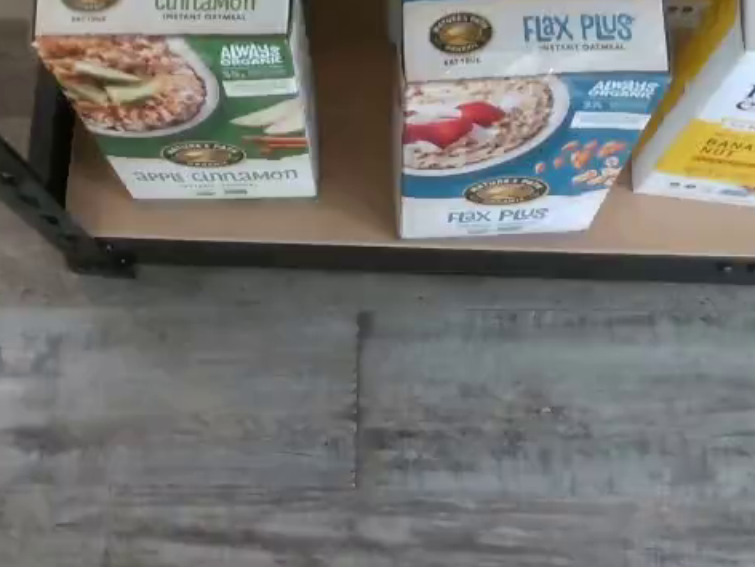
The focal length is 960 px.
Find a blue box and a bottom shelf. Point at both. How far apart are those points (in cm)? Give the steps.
Blue box: at (531, 93), depth ≈ 46.6 cm
Bottom shelf: at (354, 220), depth ≈ 65.2 cm
Difference across the image ≈ 9.3 cm
Depth difference = 65.2 − 46.6 = 18.6 cm
Distance = √(difference across the image² + depth difference²) = √(9.3² + 18.6²) = 20.8 cm
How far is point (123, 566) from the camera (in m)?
0.692
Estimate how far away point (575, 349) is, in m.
0.707
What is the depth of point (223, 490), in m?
0.698
